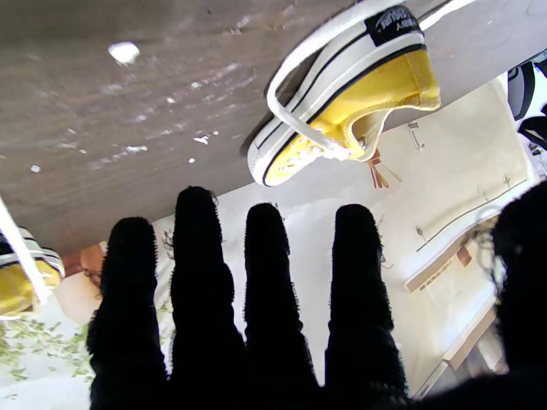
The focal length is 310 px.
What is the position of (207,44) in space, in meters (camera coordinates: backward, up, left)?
(-0.139, 0.072, 0.030)

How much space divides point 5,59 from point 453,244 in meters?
0.99

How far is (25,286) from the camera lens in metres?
0.23

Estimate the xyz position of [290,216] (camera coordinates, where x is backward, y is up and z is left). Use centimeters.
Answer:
(-68.0, -2.4, -3.5)

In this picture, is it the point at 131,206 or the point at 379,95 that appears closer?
the point at 379,95

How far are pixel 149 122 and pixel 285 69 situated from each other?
0.09m

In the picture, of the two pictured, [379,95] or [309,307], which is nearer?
[379,95]

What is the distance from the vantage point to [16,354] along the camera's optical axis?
0.40 metres

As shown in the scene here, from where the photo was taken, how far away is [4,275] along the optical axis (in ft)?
0.73

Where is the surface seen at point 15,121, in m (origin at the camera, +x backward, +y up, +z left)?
(-0.121, 0.035, 0.108)

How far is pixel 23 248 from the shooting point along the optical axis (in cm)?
21.6

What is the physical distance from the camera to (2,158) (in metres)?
0.14

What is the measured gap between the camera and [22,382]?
1.280ft

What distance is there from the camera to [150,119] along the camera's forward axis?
0.17 m

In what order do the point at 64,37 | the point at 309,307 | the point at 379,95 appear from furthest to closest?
the point at 309,307 > the point at 379,95 > the point at 64,37

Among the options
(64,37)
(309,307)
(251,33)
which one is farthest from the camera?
(309,307)

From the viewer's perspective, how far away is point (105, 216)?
319mm

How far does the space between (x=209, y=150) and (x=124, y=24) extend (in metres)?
0.18

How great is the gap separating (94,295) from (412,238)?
2.387 feet

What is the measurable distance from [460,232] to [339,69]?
855 mm

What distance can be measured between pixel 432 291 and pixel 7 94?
0.90m

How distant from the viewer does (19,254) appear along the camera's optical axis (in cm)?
21.6

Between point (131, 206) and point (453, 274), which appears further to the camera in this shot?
point (453, 274)
